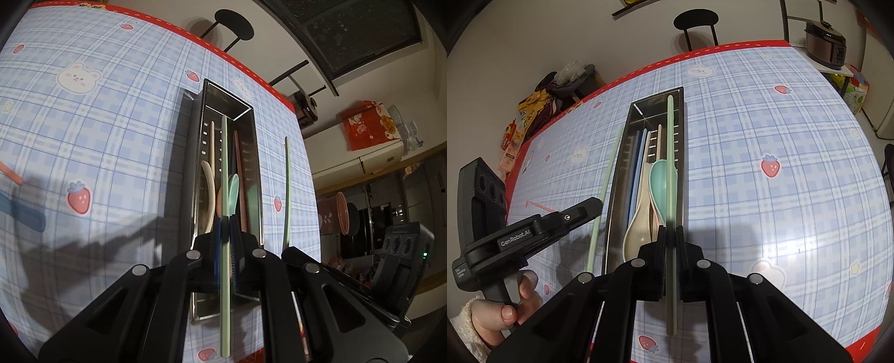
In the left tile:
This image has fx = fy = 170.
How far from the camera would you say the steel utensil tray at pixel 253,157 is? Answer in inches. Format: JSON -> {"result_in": 9.1}
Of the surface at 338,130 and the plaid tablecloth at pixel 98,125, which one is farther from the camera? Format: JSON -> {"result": "surface at 338,130"}
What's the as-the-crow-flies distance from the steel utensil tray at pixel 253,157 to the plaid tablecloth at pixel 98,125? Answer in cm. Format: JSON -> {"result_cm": 19.7}
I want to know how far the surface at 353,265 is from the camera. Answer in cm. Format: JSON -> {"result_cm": 224.6}
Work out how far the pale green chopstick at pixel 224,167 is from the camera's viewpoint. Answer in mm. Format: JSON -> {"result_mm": 146}
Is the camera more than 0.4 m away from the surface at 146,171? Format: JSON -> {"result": false}
